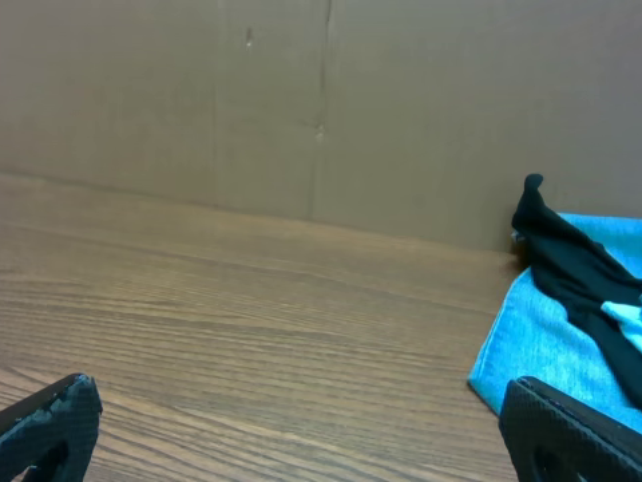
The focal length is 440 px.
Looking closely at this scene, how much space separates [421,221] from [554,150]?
183 millimetres

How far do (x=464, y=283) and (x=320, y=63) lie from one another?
12.82 inches

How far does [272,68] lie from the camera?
0.56 m

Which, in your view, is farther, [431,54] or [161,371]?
[431,54]

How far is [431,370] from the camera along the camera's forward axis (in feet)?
1.25

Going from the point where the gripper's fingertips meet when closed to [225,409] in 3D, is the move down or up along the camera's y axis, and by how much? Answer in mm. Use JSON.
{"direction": "down", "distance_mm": 90}

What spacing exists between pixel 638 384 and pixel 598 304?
4.23 inches

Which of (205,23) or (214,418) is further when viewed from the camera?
(205,23)

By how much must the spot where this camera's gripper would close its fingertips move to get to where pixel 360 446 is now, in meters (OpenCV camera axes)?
(0.032, 0.108, 0.207)

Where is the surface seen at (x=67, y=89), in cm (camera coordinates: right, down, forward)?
(-37.7, -22.6, 62.1)

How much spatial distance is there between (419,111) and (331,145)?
12.2cm

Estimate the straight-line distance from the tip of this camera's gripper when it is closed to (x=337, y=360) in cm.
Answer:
29.2

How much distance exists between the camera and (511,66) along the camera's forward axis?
51.9 cm

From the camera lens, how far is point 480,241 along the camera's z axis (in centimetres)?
61.4

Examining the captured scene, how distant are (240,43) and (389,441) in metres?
0.49

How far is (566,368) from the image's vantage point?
15.13 inches

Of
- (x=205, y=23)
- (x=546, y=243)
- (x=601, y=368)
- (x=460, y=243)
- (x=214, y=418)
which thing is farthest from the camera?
(x=460, y=243)

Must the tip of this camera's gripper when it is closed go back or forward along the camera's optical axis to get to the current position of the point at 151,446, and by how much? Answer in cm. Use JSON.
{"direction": "forward", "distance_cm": 18.7}

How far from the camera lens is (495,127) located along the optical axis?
0.55 metres

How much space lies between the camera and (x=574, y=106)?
1.725ft

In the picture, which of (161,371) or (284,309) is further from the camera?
(284,309)

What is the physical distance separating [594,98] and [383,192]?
0.883ft

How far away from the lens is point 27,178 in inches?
27.10

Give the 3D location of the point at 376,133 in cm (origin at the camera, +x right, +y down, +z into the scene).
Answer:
(7.2, -14.2, 57.6)

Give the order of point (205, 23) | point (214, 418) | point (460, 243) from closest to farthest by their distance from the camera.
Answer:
point (214, 418) < point (205, 23) < point (460, 243)

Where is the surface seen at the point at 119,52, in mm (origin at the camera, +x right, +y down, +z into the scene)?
(-281, -262, 586)

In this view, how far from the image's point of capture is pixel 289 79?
1.855 ft
